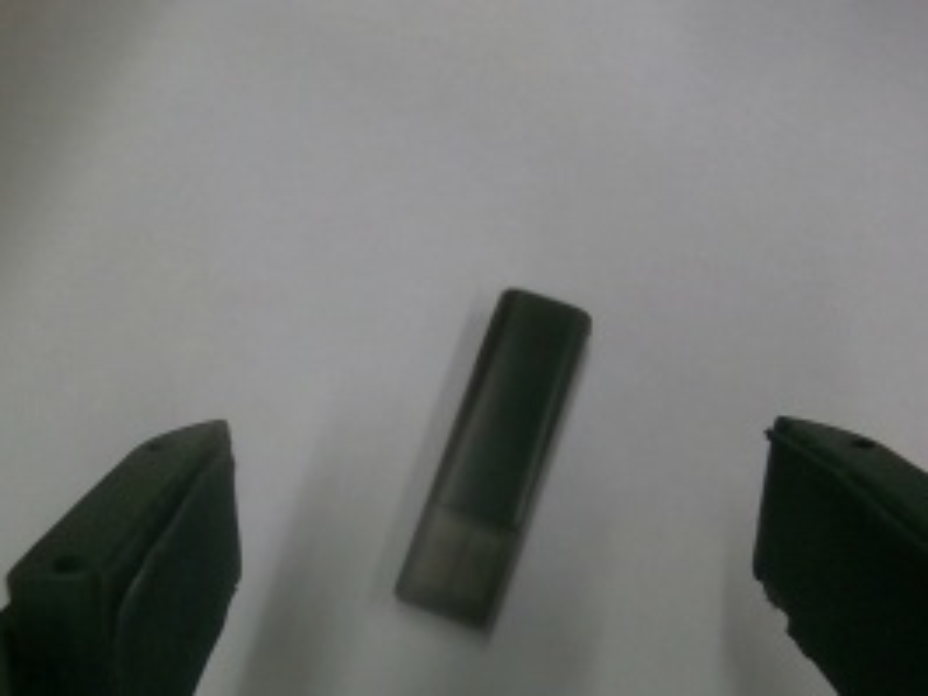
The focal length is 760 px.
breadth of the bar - 2 centimeters
